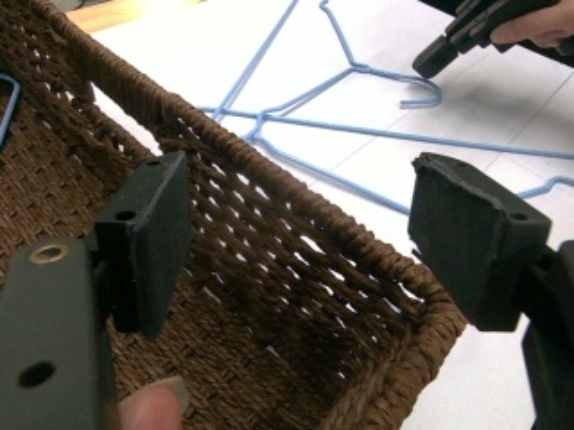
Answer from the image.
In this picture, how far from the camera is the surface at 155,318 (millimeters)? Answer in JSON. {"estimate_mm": 85}
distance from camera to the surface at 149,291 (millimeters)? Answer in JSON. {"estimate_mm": 81}
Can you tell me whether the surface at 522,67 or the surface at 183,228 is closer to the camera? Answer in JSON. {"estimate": "surface at 183,228"}
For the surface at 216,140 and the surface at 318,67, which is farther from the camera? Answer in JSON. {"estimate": "surface at 318,67"}
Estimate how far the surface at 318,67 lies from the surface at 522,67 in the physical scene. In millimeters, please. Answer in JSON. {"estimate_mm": 269}
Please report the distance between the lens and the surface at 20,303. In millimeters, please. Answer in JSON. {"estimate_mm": 62}
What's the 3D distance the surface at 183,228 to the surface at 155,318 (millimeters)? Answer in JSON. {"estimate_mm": 29}
